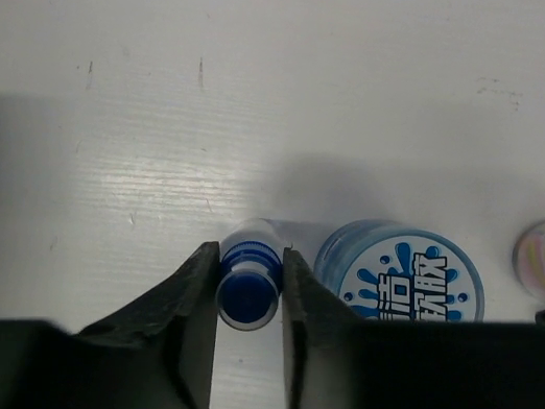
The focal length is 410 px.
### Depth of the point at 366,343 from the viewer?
roughly 3.4 centimetres

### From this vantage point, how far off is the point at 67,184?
roughly 23.7 centimetres

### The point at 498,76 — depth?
roughly 23.9 centimetres

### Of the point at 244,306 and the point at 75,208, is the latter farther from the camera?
yes

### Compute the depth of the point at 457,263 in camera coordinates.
roughly 17.0 centimetres

